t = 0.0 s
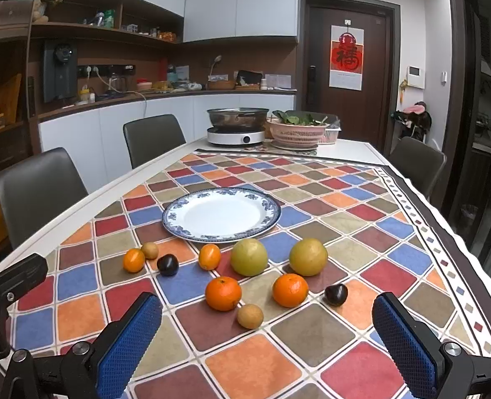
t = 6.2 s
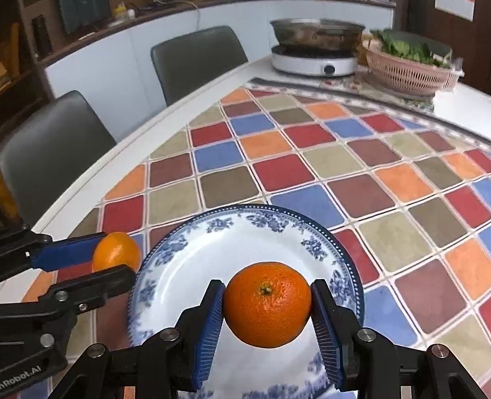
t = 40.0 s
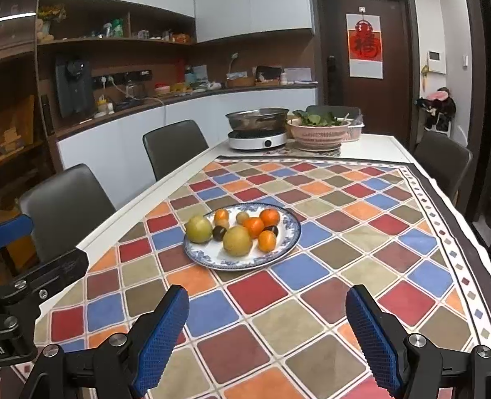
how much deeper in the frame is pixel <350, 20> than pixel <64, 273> Pixel <350, 20> is 177.0 cm farther back.
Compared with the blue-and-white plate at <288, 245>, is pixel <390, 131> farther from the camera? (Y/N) Y
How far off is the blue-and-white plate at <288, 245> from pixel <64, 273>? It comes to 35.7 cm.
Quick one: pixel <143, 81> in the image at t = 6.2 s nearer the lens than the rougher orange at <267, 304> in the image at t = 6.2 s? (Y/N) N
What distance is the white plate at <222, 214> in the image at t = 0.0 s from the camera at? Depth: 48.0 cm.
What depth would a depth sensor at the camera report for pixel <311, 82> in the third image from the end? It's 231.2 cm away.
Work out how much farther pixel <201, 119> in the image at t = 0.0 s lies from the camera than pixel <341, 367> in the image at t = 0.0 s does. That's about 202.6 cm.
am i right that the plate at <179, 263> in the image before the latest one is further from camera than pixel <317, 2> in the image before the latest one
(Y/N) N
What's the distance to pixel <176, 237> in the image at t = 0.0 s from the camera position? Pixel <176, 237> in the image at t = 0.0 s sits about 41.2 cm away.
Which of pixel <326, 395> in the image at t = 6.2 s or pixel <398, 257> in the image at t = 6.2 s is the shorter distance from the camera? Pixel <326, 395> in the image at t = 6.2 s is in front.
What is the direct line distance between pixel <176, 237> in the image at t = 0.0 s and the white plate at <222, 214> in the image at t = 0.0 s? About 10.4 cm apart.
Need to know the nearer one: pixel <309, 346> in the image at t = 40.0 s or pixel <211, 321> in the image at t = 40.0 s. The nearer one is pixel <309, 346> in the image at t = 40.0 s.
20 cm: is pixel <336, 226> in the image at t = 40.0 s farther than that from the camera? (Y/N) Y
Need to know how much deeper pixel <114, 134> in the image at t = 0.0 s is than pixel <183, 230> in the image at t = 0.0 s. It's 86.5 cm farther away.
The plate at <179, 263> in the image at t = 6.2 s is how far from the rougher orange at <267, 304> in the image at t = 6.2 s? That's roughly 17.6 cm.
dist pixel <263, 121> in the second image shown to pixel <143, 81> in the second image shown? Around 80.3 cm, point to point.
